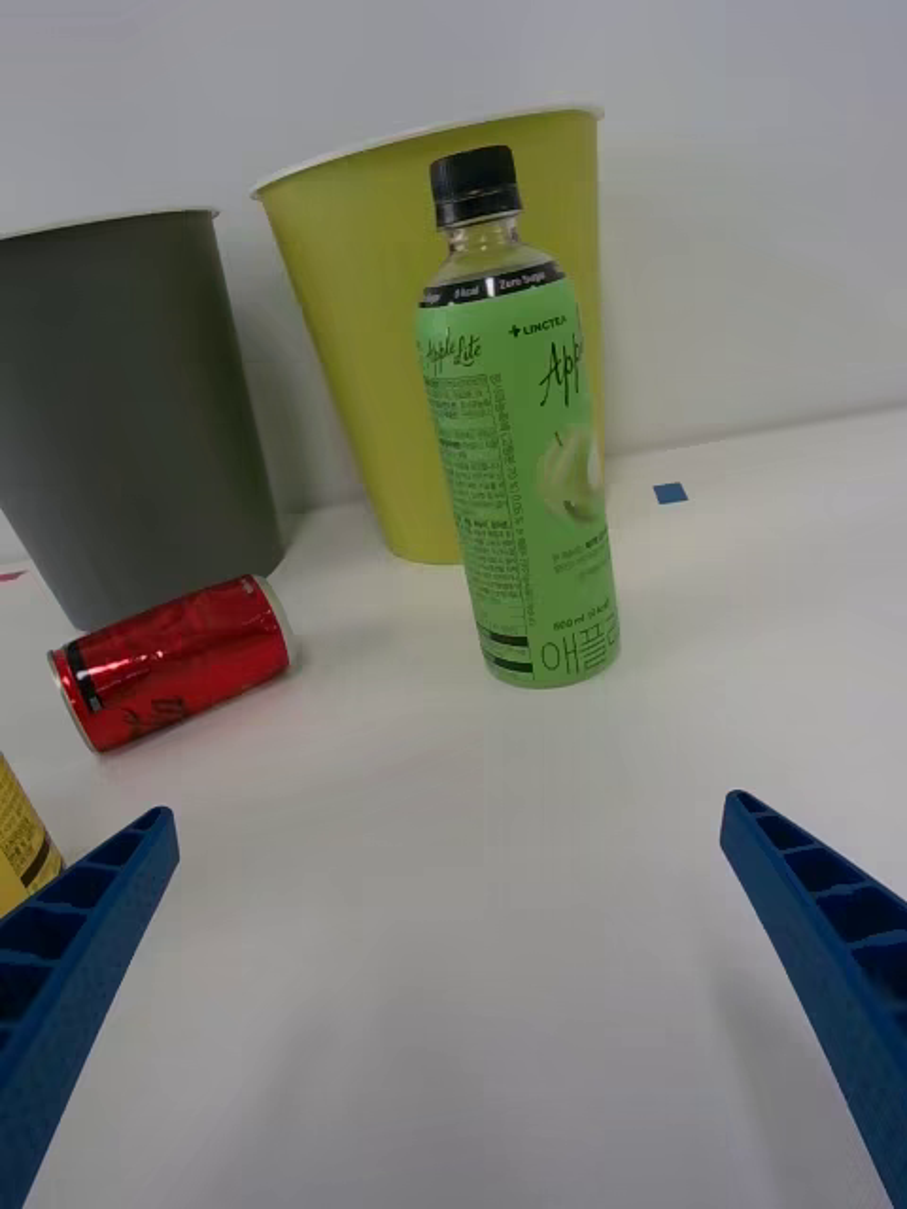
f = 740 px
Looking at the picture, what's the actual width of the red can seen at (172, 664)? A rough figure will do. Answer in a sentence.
For the red can seen at (172, 664), the width is 6 centimeters.
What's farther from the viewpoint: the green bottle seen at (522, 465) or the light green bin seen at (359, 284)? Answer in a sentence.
Between the green bottle seen at (522, 465) and the light green bin seen at (359, 284), the one lying at greater depth is the light green bin.
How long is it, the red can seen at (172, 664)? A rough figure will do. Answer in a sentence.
The longest measurement of the red can seen at (172, 664) is around 10 centimeters.
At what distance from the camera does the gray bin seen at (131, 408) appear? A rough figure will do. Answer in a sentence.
The gray bin seen at (131, 408) has a depth from the camera of 42 centimeters.
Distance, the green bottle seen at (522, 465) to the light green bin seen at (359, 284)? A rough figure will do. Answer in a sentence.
The light green bin seen at (359, 284) lies at a distance from the green bottle seen at (522, 465) of about 18 centimeters.
